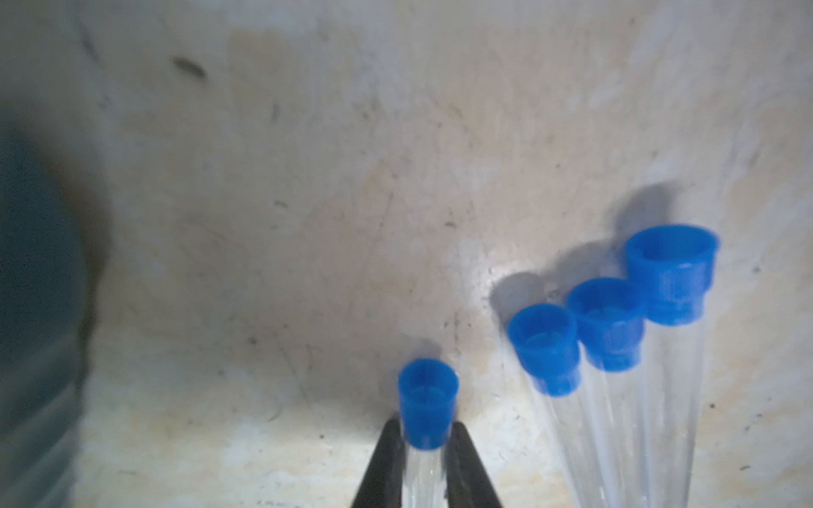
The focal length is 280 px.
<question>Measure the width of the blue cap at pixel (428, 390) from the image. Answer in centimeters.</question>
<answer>It measures about 1.5 centimeters.</answer>
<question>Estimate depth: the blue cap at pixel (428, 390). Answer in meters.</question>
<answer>0.077 meters from the camera.</answer>
